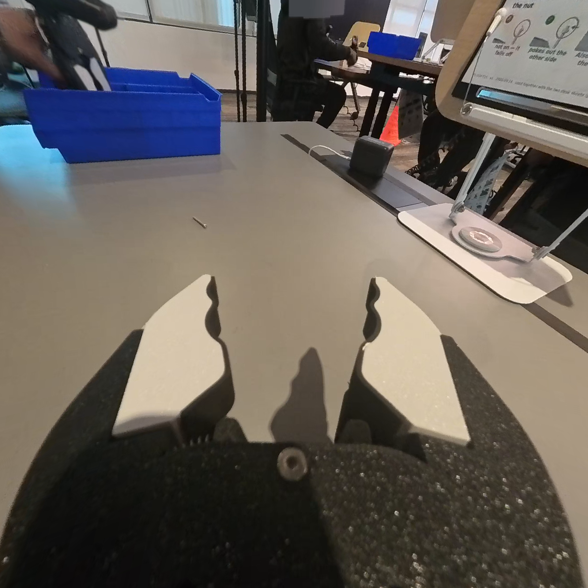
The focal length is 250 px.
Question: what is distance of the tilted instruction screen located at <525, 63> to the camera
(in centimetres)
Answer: 26.9 centimetres.

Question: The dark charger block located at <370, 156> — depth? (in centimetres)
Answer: 51.4 centimetres.

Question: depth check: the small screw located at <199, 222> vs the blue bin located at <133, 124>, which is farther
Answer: The blue bin.

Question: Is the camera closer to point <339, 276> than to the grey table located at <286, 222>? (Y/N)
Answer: Y.

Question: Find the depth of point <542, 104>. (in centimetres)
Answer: 26.5 centimetres.

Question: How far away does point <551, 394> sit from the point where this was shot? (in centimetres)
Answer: 22.8 centimetres.

